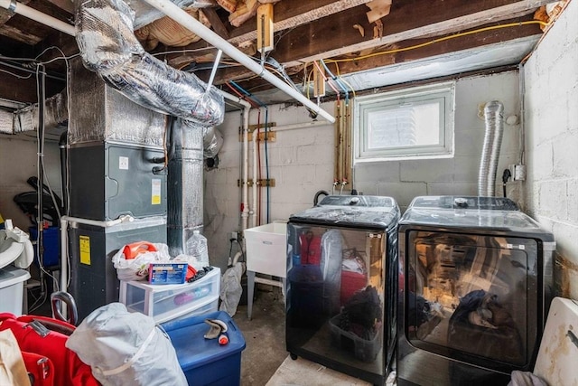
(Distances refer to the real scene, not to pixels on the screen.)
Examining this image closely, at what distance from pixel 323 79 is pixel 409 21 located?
0.78 m

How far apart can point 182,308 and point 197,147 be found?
1.45 m

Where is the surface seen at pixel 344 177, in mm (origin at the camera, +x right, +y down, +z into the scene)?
(571, -158, 2822)

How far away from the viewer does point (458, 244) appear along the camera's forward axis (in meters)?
1.49

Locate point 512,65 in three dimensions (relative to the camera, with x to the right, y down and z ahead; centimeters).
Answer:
(180, -103, 221)

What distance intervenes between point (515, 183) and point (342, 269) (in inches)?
64.7

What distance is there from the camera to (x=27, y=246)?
6.28 ft

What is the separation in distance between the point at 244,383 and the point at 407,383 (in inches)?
40.7

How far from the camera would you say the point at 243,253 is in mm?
3316

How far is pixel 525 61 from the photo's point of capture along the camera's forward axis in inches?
82.7

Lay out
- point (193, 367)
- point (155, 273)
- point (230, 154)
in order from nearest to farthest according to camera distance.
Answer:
point (193, 367) < point (155, 273) < point (230, 154)

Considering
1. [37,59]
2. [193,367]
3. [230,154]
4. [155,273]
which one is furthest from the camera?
[230,154]

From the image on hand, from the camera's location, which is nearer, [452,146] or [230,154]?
[452,146]

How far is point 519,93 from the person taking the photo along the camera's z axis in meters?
2.18

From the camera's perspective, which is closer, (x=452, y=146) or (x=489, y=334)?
(x=489, y=334)

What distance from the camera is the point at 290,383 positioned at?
5.75 feet

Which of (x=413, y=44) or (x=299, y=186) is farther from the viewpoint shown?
(x=299, y=186)

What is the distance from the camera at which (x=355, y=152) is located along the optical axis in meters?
2.79

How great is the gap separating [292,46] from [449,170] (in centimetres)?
171

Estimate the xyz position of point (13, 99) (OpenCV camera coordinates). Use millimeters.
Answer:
(-2503, -844, 2488)

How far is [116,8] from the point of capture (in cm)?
141

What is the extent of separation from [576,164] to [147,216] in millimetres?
2707

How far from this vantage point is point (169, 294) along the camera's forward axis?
6.06 feet
